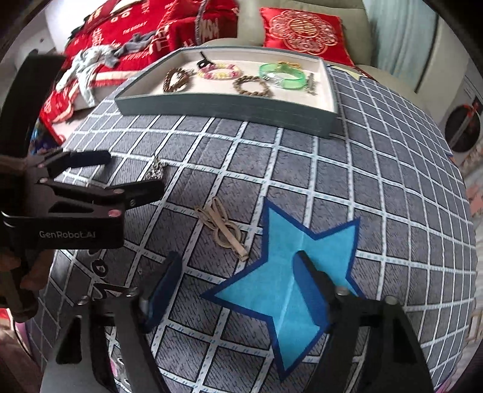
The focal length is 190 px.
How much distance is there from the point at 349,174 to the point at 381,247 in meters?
0.075

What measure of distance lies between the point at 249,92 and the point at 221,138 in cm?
8.7

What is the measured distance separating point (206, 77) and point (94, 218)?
266 millimetres

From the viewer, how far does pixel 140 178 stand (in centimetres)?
16.4

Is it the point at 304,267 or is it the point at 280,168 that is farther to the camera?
the point at 280,168

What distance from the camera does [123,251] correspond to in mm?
132

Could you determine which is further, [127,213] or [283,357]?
[127,213]

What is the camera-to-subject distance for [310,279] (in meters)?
0.086

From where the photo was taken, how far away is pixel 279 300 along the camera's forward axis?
0.112 m

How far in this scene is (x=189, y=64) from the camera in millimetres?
290

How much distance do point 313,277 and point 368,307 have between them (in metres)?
0.034

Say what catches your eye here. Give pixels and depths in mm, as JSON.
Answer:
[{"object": "blue star", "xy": [302, 241], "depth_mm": 129}]

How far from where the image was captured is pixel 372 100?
0.226 metres

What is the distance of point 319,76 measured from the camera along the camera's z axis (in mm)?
245

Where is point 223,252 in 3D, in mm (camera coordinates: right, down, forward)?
(-9, 33, 129)

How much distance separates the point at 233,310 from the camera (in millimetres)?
111

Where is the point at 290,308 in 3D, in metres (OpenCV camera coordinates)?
(0.037, 0.069, 0.109)

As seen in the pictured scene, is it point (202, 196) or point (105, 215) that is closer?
point (105, 215)
